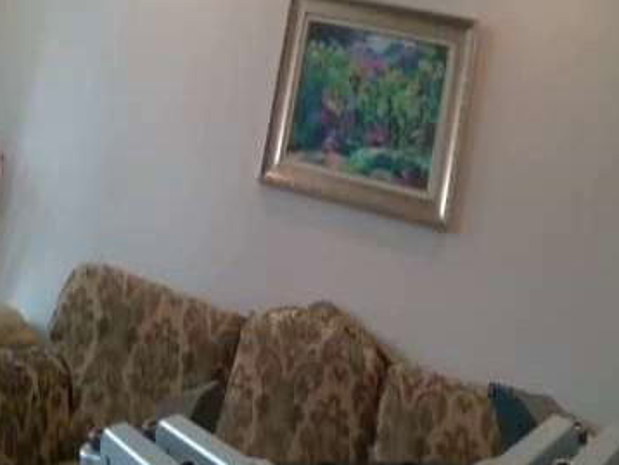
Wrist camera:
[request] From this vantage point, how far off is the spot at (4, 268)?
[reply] The spot at (4, 268) has a depth from the camera of 2.66 m.
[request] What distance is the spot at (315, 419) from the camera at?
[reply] The spot at (315, 419) sits 1.95 m from the camera.
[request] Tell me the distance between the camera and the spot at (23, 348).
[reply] From the viewpoint of this photo, the spot at (23, 348) is 2.14 m away.
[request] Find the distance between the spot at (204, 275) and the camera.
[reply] From the viewpoint of this photo, the spot at (204, 275) is 2.44 m away.
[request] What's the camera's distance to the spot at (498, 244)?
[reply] From the lens, the spot at (498, 244) is about 2.19 m away.
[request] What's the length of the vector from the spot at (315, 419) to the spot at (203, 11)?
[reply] The actual distance between the spot at (315, 419) and the spot at (203, 11) is close to 1.48 m.
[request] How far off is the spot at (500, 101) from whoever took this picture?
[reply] The range from the camera to the spot at (500, 101) is 2.24 m.
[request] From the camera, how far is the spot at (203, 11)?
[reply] The depth at the spot at (203, 11) is 2.57 m.
